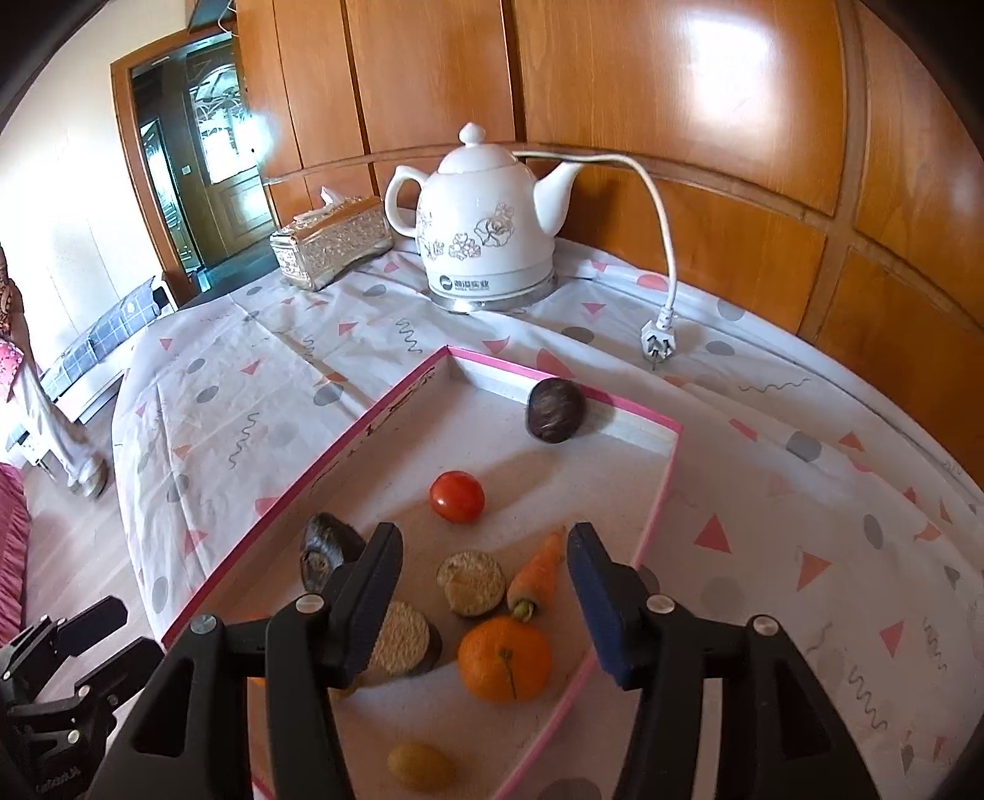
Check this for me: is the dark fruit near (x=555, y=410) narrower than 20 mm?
no
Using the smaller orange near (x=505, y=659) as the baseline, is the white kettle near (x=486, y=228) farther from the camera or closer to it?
farther
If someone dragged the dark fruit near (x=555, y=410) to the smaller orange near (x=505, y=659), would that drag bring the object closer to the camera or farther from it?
closer
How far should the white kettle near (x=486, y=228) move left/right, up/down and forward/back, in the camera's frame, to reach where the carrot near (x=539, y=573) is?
right: 23 mm, then down: 253 mm, then back: 152 mm
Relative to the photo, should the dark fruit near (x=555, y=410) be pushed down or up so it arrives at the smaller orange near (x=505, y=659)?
down
